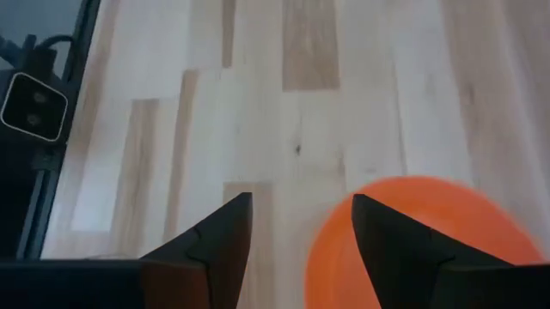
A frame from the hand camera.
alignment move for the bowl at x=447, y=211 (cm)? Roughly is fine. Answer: Right: 9 cm, down: 4 cm
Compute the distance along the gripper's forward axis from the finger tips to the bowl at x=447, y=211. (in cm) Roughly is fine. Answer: 5 cm
